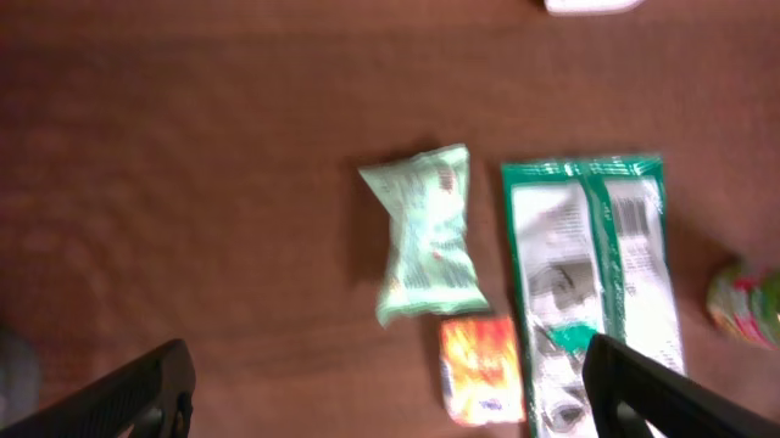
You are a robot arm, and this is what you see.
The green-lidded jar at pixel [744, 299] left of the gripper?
No

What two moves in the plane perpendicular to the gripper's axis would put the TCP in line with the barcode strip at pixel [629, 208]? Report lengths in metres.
0.196 right; 0.061 down

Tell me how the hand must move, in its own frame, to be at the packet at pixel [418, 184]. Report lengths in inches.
0.8 right; 1.2 down; 7.8 forward

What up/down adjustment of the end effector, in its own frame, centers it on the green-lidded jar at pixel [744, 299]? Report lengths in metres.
0.115 down

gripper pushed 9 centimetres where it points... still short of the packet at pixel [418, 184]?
Yes

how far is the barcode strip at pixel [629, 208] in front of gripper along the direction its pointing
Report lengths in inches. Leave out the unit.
8.8

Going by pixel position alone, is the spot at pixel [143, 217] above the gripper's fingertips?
Yes

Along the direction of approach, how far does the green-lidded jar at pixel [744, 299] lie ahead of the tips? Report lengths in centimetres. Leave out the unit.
17.2

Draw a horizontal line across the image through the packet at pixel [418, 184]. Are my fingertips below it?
Yes

